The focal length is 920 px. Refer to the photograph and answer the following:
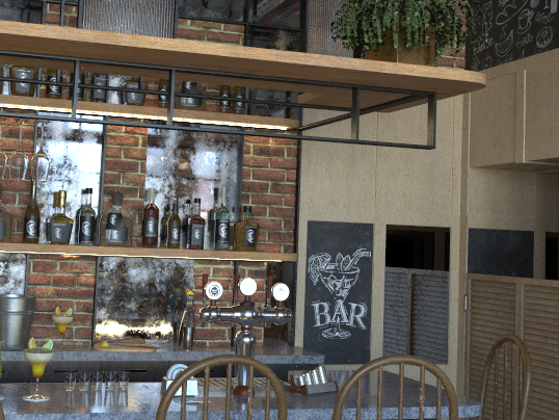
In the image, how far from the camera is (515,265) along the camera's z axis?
5331mm

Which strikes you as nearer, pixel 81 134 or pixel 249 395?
pixel 249 395

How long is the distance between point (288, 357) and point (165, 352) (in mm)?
597

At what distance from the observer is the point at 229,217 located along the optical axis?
4720 mm

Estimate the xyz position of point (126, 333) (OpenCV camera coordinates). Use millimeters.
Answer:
(-771, 618, 4623)

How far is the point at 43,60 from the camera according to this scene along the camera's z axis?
3.21m

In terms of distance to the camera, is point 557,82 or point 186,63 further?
point 557,82

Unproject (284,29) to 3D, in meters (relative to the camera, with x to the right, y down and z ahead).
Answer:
(0.02, -0.98, 4.93)

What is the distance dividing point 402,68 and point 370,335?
86.2 inches

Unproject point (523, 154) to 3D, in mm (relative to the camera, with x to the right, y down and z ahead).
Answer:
(1248, -288, 4753)

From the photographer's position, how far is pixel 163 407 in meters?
2.63

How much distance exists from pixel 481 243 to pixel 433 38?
2154 millimetres

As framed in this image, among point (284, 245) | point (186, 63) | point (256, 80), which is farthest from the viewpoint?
point (284, 245)

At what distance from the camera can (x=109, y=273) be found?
15.1 feet

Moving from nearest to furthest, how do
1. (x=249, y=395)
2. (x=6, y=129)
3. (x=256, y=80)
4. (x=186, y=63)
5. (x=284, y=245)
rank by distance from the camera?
1. (x=249, y=395)
2. (x=186, y=63)
3. (x=256, y=80)
4. (x=6, y=129)
5. (x=284, y=245)

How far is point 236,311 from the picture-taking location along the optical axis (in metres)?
3.31

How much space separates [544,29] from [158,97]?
6.52ft

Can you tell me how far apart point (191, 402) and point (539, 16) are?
279 cm

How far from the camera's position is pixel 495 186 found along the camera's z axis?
5.30 metres

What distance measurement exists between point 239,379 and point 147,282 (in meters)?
1.46

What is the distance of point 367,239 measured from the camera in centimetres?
510

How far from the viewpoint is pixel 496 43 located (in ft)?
16.6

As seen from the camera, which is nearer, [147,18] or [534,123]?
[147,18]
